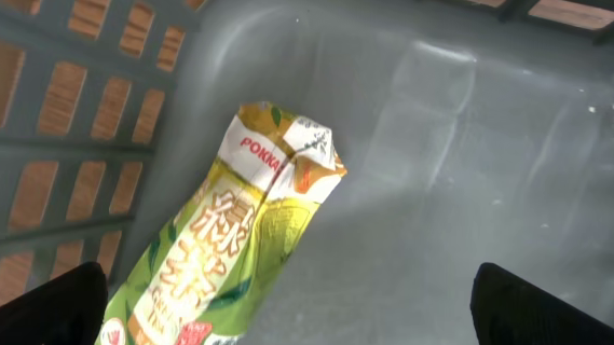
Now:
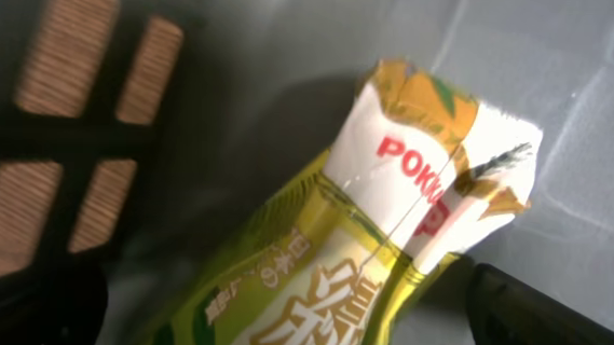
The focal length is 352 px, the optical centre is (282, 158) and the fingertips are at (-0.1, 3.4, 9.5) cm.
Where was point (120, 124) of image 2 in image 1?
[133, 143]
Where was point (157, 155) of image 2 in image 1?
[153, 158]
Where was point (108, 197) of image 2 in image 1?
[128, 182]
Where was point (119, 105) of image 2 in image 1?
[133, 133]
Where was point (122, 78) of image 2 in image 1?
[134, 119]
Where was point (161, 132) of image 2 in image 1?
[155, 146]
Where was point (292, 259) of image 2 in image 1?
[204, 189]
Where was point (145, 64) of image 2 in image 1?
[146, 110]
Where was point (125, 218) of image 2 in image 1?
[137, 195]
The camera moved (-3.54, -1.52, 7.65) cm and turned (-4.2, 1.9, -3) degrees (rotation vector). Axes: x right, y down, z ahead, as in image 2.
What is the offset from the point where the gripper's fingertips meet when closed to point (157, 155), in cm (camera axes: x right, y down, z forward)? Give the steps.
Same point in image 1: (153, 158)
Lens distortion: small
With the camera's turn undone = (153, 158) rotated by (4.2, -1.9, 3) degrees = (140, 125)
Disparity in y = 125 − 155 = -30 px
Pixels from centre = 125 − 158 = -33 px
Depth = (focal length × move down − pixels from centre × move ahead) ÷ disparity = (352 × (-1.52) − (-33) × 7.65) ÷ (-30) = (-535.04 − (-252.45)) ÷ (-30) = -282.59 ÷ (-30) = 9.4 cm
Right of the camera = (x − centre x) × depth ÷ focal length = (157 − 282) × 9.4 ÷ 352 = -3.3 cm
Down from the camera = (y − centre y) × depth ÷ focal length = (155 − 158) × 9.4 ÷ 352 = -0.1 cm
From the fingertips = (right, down, depth) − fingertips = (-3.3, -0.1, 9.4) − (-0.1, 3.4, 9.5) = (-3.2, -3.5, -0.1) cm
Between the fingers? no
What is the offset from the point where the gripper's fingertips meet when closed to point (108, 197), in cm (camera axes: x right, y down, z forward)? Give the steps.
Same point in image 1: (128, 182)
Lens distortion: small
With the camera's turn undone = (128, 182) rotated by (4.2, -1.9, 3) degrees = (114, 148)
Disparity in y = 148 − 197 = -49 px
Pixels from centre = 148 − 158 = -10 px
Depth = (focal length × move down − pixels from centre × move ahead) ÷ disparity = (352 × (-1.52) − (-10) × 7.65) ÷ (-49) = (-535.04 − (-76.5)) ÷ (-49) = -458.54 ÷ (-49) = 9.4 cm
Right of the camera = (x − centre x) × depth ÷ focal length = (108 − 282) × 9.4 ÷ 352 = -4.6 cm
Down from the camera = (y − centre y) × depth ÷ focal length = (197 − 158) × 9.4 ÷ 352 = 1.0 cm
From the fingertips = (right, down, depth) − fingertips = (-4.6, 1.0, 9.4) − (-0.1, 3.4, 9.5) = (-4.5, -2.4, -0.1) cm
Between the fingers? no
